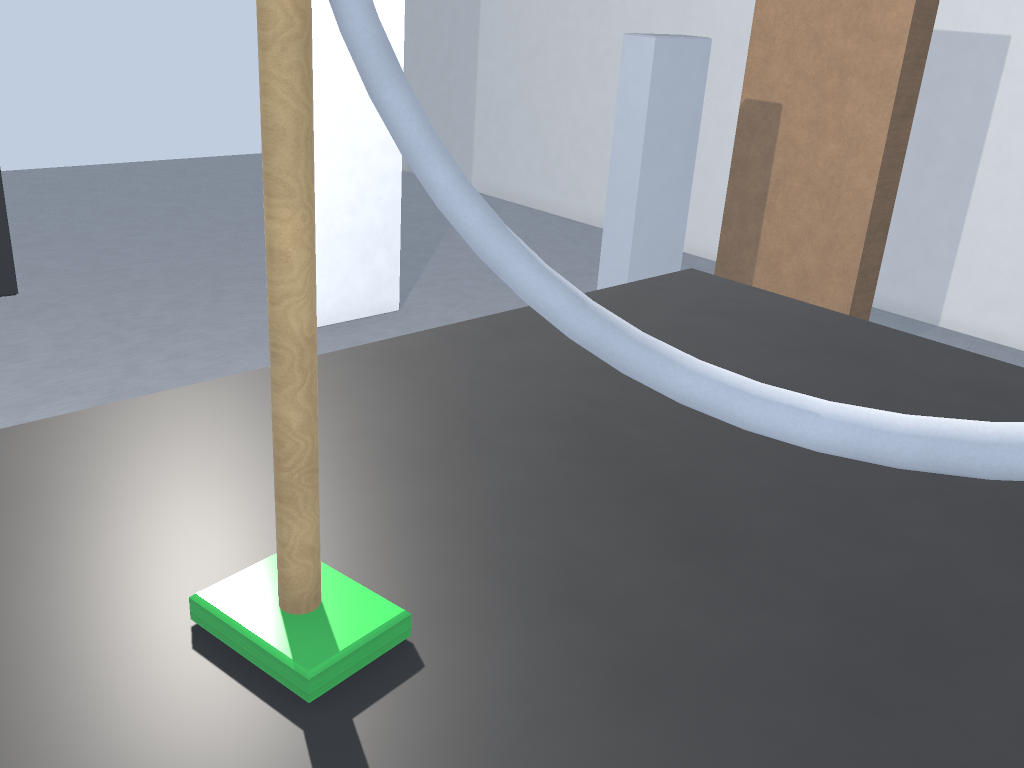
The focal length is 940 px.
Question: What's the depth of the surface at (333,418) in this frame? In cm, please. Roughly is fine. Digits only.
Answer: 59

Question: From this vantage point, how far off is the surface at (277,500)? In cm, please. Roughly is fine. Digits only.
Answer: 37

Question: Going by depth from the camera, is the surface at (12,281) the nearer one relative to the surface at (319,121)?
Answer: Yes.

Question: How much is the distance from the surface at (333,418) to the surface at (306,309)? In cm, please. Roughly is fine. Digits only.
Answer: 26

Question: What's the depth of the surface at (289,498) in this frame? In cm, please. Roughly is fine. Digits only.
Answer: 37

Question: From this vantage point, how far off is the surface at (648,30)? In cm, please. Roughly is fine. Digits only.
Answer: 368

